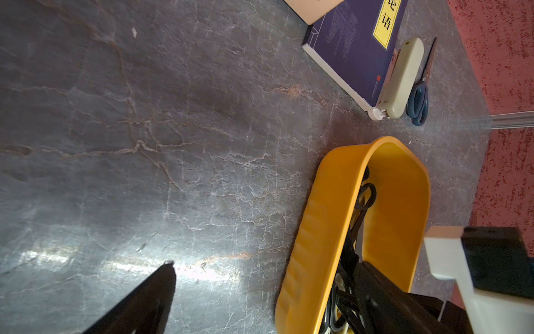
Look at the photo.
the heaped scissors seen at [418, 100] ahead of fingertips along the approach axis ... 11in
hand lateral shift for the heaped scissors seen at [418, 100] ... Right by 11in
